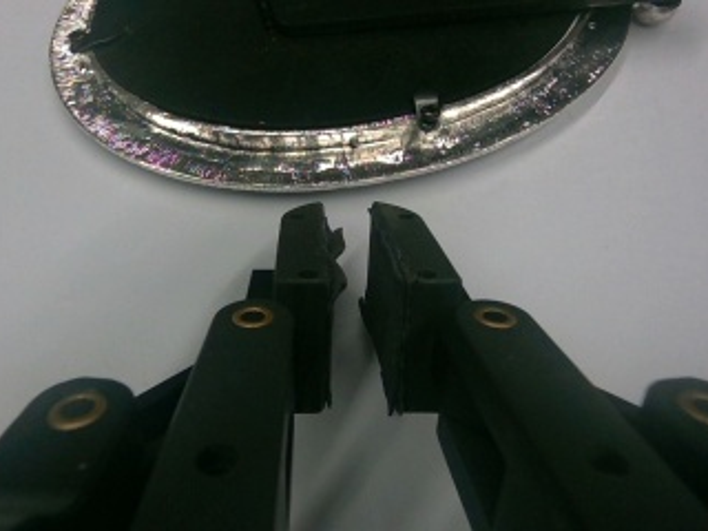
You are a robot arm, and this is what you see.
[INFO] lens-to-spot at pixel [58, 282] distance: 109 mm
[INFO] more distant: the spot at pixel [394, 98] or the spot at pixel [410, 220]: the spot at pixel [394, 98]
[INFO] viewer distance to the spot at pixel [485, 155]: 134 mm
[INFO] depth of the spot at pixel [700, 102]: 147 mm
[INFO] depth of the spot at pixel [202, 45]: 135 mm
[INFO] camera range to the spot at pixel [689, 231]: 128 mm
